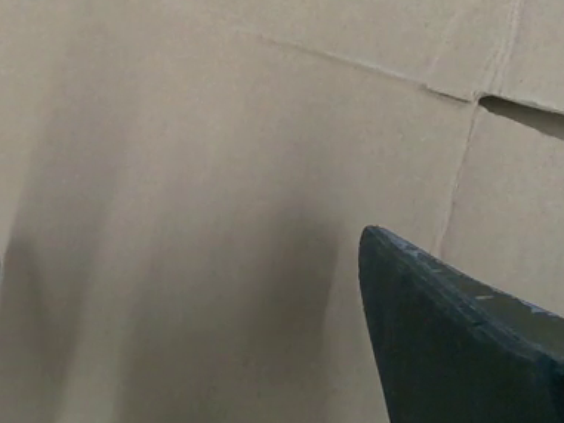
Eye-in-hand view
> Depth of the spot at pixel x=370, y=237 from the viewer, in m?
0.148 m
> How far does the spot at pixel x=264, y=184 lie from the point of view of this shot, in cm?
16.7 cm
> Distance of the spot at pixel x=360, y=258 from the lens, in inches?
6.1 in
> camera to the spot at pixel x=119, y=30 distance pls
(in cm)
16.7 cm
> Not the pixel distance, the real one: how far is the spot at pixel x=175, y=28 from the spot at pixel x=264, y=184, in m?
0.049 m
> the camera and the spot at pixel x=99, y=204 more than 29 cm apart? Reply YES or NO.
NO
